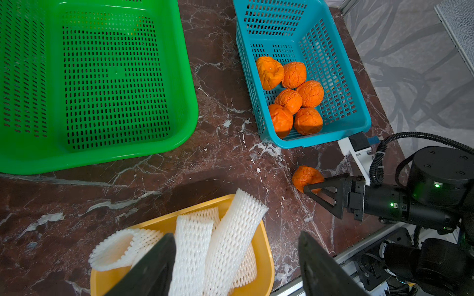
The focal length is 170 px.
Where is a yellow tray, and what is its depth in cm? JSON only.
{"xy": [104, 280], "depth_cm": 22.1}
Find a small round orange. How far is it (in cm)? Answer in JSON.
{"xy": [288, 99], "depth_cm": 37.9}
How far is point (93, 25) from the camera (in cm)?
34.1
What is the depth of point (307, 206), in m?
0.392
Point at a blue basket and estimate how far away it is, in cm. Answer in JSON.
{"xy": [288, 31], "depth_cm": 46.7}
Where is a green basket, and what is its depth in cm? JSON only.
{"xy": [97, 95], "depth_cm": 31.4}
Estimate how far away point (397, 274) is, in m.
0.368
